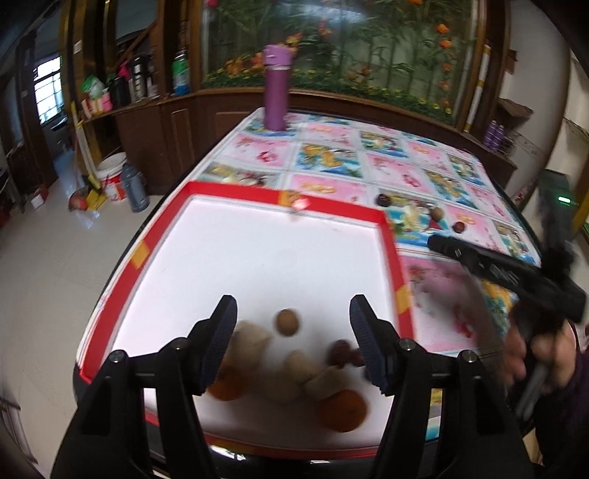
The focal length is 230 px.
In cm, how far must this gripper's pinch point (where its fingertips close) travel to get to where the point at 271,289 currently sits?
8.0

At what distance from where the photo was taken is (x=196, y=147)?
1.36 m

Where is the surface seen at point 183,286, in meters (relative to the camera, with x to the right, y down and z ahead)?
(-0.104, 0.041, 0.197)

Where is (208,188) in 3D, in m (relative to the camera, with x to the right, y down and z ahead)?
(-0.110, -0.071, 0.277)

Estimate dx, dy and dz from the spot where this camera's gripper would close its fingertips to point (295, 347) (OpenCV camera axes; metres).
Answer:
(0.003, 0.050, 0.040)

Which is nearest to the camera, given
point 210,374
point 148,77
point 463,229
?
point 210,374

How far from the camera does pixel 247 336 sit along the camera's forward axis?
148 millimetres

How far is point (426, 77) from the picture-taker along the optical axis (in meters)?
0.97

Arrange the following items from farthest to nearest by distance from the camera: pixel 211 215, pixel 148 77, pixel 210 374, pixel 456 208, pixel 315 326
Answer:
1. pixel 148 77
2. pixel 456 208
3. pixel 211 215
4. pixel 315 326
5. pixel 210 374

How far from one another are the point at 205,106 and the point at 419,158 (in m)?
1.27

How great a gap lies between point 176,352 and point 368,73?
1.53 metres

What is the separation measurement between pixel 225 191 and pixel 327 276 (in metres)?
0.17

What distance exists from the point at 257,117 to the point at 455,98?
1.43m

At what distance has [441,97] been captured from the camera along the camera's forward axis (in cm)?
103.0

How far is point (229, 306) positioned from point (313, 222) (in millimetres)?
190

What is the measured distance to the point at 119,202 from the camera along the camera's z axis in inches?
55.82

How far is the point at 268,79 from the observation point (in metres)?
0.42

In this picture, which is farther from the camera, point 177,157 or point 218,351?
point 177,157

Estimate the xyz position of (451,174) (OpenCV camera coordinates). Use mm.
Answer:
(419, -181, 470)

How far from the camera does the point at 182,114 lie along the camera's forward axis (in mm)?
1137

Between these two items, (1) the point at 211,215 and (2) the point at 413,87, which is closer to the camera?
(1) the point at 211,215

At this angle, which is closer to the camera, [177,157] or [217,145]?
[217,145]

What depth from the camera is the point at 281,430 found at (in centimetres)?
12.2

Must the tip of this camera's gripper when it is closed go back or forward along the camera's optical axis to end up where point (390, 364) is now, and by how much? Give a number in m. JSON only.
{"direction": "back", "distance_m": 0.063}

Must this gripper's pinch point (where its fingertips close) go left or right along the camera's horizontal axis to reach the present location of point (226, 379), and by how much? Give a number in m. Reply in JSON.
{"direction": "left", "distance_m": 0.043}

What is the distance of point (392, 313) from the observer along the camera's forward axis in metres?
0.20

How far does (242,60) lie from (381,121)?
921 mm
